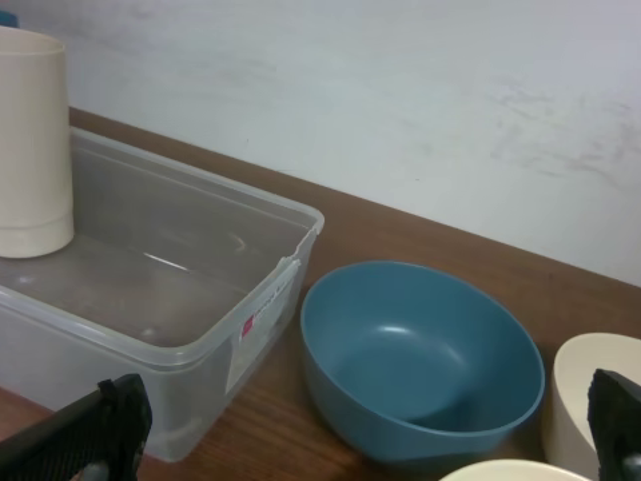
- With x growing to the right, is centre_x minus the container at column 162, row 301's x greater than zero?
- Yes
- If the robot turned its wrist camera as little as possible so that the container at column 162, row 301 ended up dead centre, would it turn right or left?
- Left
